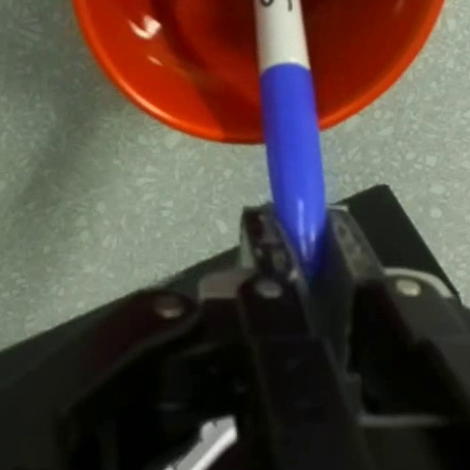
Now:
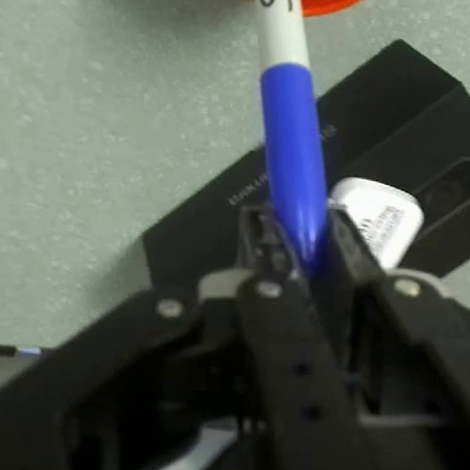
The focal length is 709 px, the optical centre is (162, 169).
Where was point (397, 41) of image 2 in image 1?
[381, 186]
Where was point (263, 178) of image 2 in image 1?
hidden
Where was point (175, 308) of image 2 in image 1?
on the gripper
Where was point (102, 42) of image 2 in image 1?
out of view
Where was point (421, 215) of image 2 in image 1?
out of view
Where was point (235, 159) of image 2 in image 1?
[118, 296]
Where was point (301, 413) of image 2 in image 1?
on the gripper
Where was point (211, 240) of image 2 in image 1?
hidden
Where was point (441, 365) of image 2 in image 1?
on the gripper
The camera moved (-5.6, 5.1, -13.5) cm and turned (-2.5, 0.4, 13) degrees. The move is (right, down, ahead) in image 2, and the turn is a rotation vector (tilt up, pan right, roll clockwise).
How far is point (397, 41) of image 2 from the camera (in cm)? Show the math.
Same point in image 1: (381, 186)
Lens distortion: small
Corrected for the turn = (381, 186) rotated by (2.5, -0.4, -13) degrees = (371, 106)
Parallax in y = 106 - 41 = 65 px
Pixels from centre = 106 - 169 = -63 px
Depth = (focal length × move down - pixels from centre × move ahead) / parallax = (709 × 5.1 - (-63) × (-13.5)) / 65 = (3615.9 - 850.5) / 65 = 2765.4 / 65 = 42.5 cm
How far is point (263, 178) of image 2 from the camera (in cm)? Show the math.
Same point in image 1: hidden, so can't triangulate
Depth ≈ 41.1 cm
